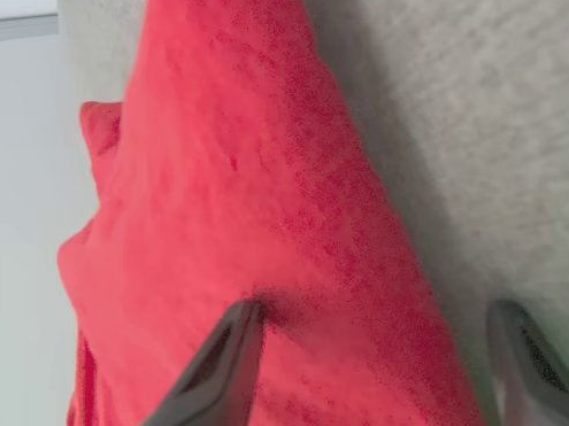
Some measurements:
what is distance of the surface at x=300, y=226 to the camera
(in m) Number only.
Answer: 0.113
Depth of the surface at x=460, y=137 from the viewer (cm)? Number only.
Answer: 9.9
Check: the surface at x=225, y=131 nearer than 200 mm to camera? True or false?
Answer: true
